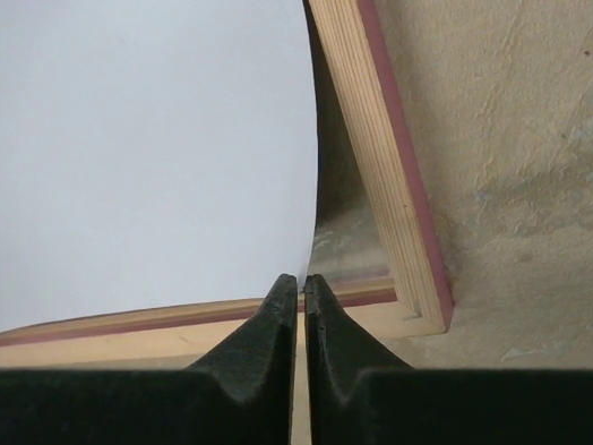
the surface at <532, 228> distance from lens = 169mm
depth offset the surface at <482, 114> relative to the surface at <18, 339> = -131mm
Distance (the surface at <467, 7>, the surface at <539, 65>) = 29mm
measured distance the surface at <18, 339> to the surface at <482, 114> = 286mm
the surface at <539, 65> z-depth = 154mm
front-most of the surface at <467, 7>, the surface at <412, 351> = the surface at <467, 7>
